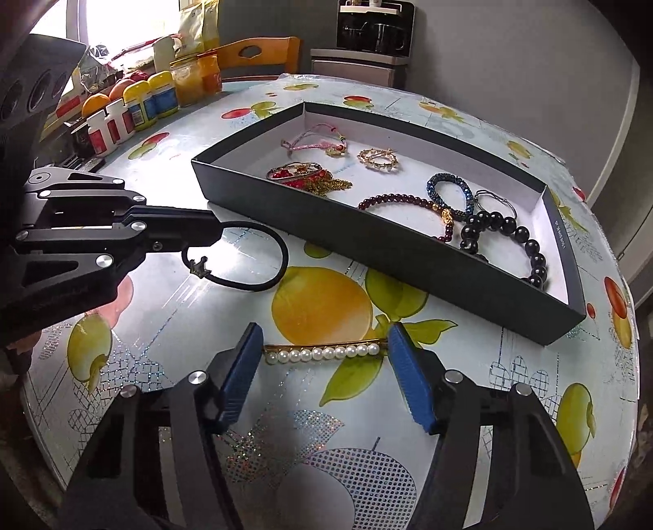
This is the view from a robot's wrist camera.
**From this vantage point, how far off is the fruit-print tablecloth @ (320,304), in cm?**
13.8

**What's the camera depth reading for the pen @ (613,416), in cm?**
Not in view

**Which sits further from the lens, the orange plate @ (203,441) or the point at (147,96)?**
Not visible

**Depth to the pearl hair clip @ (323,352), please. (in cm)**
11.7

